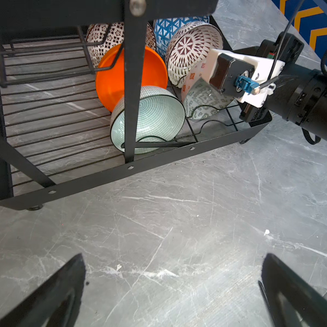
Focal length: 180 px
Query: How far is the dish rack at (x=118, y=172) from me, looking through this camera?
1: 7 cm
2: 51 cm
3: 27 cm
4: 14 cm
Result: 3
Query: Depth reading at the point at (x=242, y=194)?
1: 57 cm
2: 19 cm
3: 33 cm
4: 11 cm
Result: 3
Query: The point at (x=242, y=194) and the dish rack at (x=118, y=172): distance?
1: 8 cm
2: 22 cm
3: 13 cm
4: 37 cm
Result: 2
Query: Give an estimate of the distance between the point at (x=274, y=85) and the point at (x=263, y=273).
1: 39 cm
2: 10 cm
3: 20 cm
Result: 3
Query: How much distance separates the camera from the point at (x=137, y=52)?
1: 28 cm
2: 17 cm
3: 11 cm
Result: 3
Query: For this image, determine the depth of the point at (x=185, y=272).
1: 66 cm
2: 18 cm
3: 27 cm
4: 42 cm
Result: 3
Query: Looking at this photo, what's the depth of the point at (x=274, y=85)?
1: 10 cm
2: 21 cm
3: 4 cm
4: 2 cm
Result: 2
